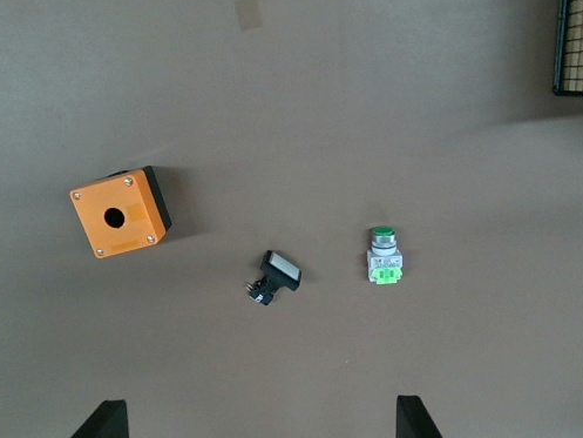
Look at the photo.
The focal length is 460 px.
* **point [402, 224] depth estimate:** 21.6 inches.
* **Distance (point [388, 413], point [52, 295]):** 18.8 inches.
* **dist point [402, 224] to point [216, 118]:** 9.9 inches.
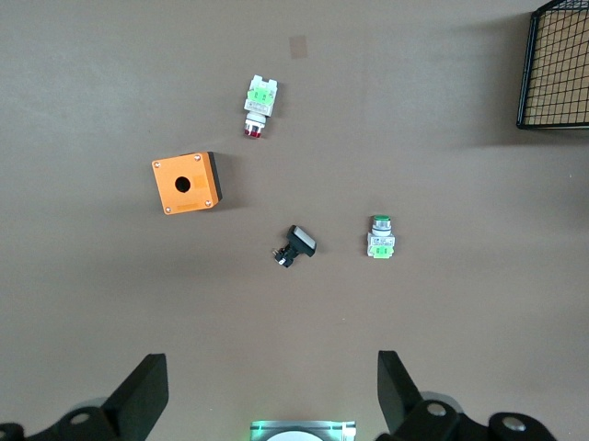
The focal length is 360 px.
* **point [125, 301] depth estimate:** 24.0 inches.
* **Distance (point [289, 412], point [125, 301]):** 14.2 inches.
* **dist point [51, 237] to point [411, 322]:** 24.5 inches.
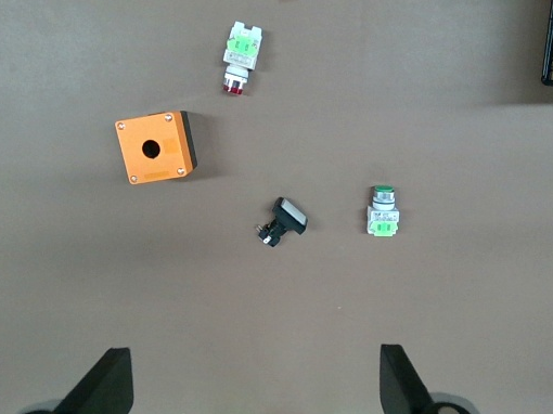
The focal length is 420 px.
* **point [474, 253] depth estimate:** 23.2 inches.
* **Distance (point [24, 271], point [434, 365]):** 24.7 inches.
* **dist point [474, 253] to point [200, 314]:** 16.0 inches.
